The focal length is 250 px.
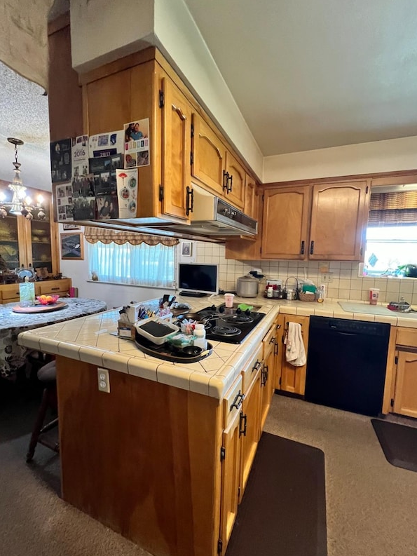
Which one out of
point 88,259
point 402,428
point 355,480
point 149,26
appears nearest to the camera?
point 149,26

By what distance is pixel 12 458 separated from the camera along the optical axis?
1.68 m

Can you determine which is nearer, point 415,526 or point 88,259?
point 415,526

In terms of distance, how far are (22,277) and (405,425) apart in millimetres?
4757

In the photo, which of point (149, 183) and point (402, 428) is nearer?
point (149, 183)

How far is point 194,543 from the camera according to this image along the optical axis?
103 centimetres

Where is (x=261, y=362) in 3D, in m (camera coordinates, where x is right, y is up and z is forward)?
(0.35, -0.56, 1.64)

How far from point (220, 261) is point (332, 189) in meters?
1.42

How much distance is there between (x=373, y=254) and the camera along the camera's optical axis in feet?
8.65

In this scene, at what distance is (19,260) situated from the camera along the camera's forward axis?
3943 millimetres

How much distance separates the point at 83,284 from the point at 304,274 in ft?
12.0

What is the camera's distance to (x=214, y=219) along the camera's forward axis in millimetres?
1346

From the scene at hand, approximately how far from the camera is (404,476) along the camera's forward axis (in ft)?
5.20

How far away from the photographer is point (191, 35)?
1.18 meters

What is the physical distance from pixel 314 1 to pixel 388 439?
8.95ft

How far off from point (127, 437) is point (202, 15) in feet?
6.35

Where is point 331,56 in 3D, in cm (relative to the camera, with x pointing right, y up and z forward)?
(65, 118, 133)

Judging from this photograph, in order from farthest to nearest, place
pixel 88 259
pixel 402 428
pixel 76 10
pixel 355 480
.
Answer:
pixel 88 259
pixel 402 428
pixel 355 480
pixel 76 10

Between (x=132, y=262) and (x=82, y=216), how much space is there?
276cm

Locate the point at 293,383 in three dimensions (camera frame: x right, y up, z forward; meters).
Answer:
(0.82, -1.02, 2.38)

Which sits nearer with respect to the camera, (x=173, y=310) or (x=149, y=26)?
(x=149, y=26)

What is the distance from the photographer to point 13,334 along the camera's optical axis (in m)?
2.06
